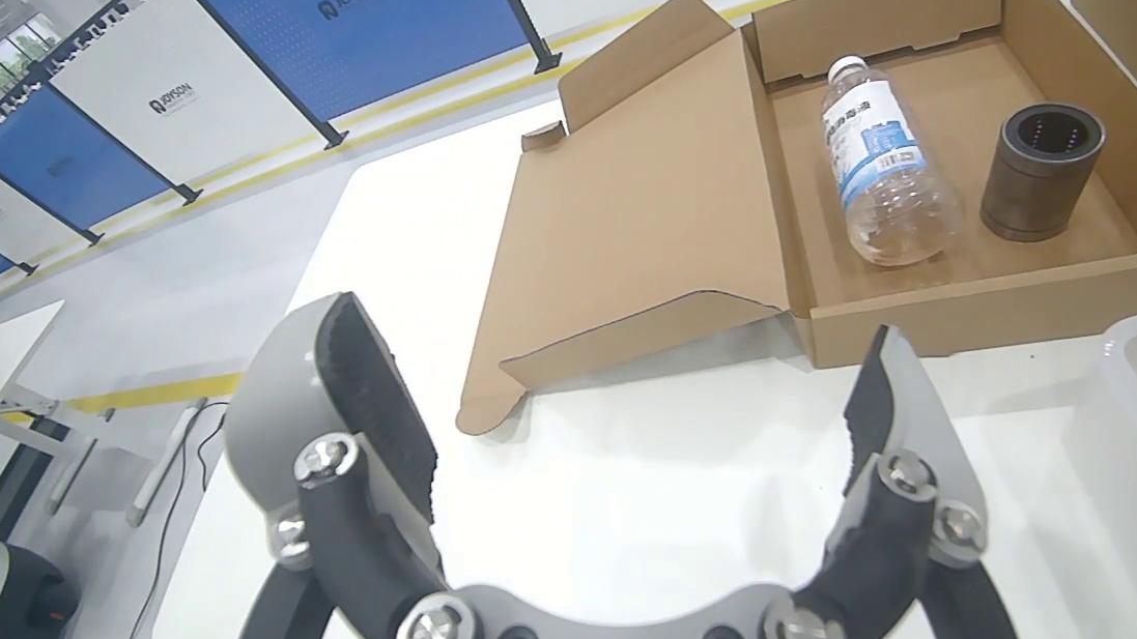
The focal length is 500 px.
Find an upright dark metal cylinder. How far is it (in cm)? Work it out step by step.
Location: (1036, 172)
Edges: (1024, 242), (1061, 103)
Size in pixels = √((1061 - 1024)² + (242 - 103)²) = 144 px
Physical size ≈ 8.3 cm
Distance from the camera = focal length × physical size / size in pixels = 500 × 8.3 / 144 = 28.8 cm
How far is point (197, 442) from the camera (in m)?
1.89
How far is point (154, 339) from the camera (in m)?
2.53
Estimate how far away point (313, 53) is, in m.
2.62
